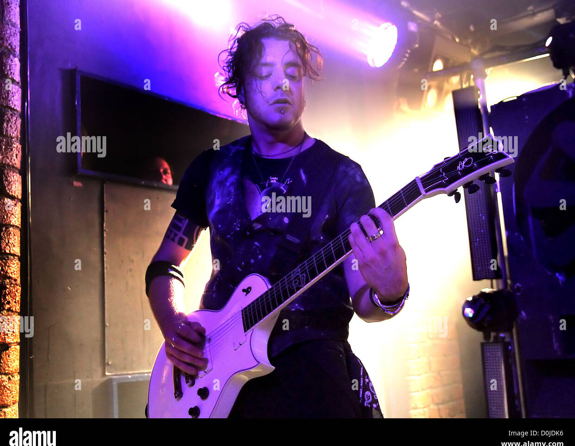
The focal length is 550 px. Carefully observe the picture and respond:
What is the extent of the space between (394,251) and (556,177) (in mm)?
1330

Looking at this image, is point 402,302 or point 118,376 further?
point 118,376

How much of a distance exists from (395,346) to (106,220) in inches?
68.6

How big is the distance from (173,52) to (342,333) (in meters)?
1.47

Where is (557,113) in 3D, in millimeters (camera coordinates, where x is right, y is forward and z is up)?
(1046, 2156, 424)

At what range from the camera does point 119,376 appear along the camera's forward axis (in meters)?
1.88

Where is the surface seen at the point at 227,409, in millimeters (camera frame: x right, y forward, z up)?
(-133, 1237, -418)

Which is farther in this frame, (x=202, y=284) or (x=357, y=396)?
(x=202, y=284)

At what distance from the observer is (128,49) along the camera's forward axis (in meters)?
2.08

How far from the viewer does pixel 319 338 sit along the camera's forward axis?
4.06 ft

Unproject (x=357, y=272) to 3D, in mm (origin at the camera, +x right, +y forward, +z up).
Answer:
(163, 1284, -115)

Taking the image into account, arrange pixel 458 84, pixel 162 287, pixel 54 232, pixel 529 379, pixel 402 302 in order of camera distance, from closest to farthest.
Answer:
1. pixel 402 302
2. pixel 162 287
3. pixel 54 232
4. pixel 529 379
5. pixel 458 84

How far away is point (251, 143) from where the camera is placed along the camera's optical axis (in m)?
1.56

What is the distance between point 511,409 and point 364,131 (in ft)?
5.13

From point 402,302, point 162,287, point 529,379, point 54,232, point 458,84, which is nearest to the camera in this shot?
point 402,302

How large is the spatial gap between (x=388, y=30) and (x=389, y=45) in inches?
2.9

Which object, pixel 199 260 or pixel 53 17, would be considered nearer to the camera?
pixel 53 17

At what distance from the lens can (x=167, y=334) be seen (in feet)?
4.57

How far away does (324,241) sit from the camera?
1327 mm

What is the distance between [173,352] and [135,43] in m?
1.29

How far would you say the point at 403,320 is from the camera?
3062 mm

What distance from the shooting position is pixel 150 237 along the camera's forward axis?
6.79 ft

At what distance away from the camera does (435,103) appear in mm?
2952
